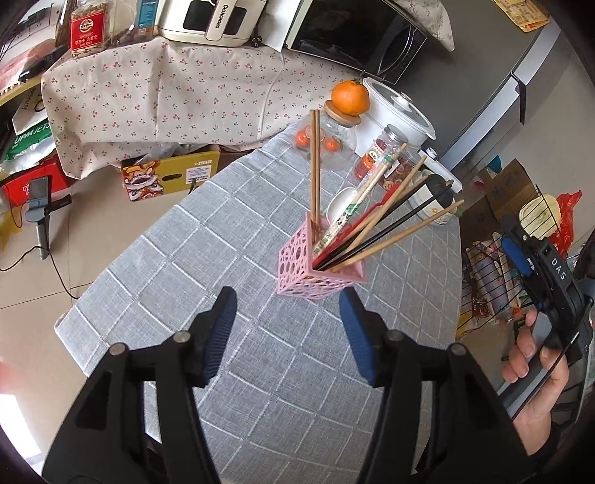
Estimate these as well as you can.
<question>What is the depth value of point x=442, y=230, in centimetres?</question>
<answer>about 55.5 centimetres</answer>
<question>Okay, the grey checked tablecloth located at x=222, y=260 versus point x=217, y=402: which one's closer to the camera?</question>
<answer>point x=217, y=402</answer>
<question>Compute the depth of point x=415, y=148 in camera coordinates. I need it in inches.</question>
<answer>about 19.4 inches</answer>
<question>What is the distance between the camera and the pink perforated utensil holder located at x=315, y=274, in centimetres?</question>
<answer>about 22.6 centimetres</answer>
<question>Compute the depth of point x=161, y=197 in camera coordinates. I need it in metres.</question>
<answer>about 0.590 metres</answer>
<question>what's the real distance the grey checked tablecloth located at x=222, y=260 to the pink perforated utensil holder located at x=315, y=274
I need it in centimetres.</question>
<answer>about 13.8 centimetres</answer>
